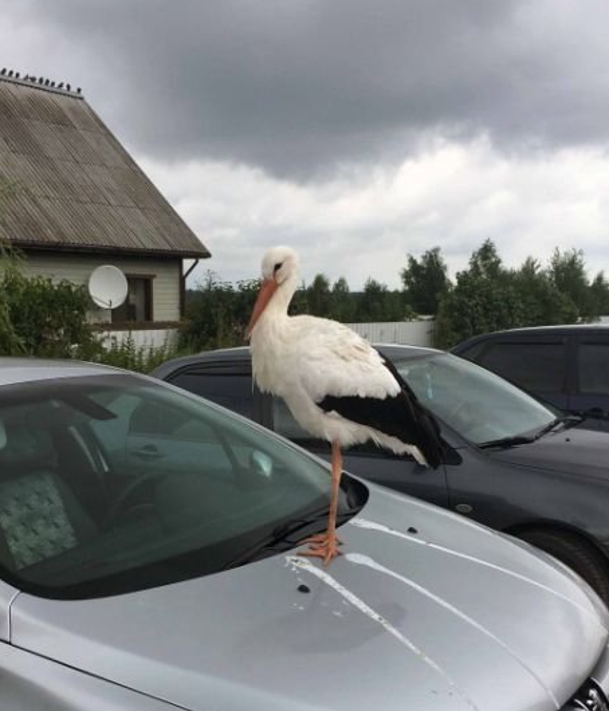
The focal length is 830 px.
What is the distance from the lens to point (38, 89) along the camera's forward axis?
2161 centimetres

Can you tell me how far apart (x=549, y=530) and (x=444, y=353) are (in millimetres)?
1616

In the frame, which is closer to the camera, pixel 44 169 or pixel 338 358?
pixel 338 358

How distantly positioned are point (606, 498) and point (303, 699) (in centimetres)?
246

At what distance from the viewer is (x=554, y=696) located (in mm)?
1898

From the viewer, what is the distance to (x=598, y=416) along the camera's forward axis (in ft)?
19.6

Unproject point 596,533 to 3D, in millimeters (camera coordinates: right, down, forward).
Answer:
(1298, 790, 3664)

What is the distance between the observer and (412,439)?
3166 mm

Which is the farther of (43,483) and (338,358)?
(338,358)

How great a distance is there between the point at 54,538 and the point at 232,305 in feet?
50.1

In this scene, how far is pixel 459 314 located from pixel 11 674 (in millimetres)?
19974

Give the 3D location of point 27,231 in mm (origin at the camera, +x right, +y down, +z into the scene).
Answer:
(-5589, -2495, 17040)

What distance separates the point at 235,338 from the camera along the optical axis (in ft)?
49.6

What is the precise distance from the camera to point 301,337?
123 inches

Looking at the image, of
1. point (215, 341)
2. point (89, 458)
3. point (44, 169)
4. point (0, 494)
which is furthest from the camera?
point (44, 169)

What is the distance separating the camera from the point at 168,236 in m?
19.8

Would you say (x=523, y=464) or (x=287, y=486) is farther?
(x=523, y=464)

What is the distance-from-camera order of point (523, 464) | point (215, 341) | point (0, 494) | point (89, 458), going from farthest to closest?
point (215, 341) → point (523, 464) → point (89, 458) → point (0, 494)

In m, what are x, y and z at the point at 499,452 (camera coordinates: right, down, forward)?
(0.96, 0.48, 4.07)

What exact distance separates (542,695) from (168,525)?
117 centimetres

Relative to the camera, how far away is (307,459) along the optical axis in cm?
327

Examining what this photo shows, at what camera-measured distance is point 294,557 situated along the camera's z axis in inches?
92.5

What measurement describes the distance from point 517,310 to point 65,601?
66.2 feet
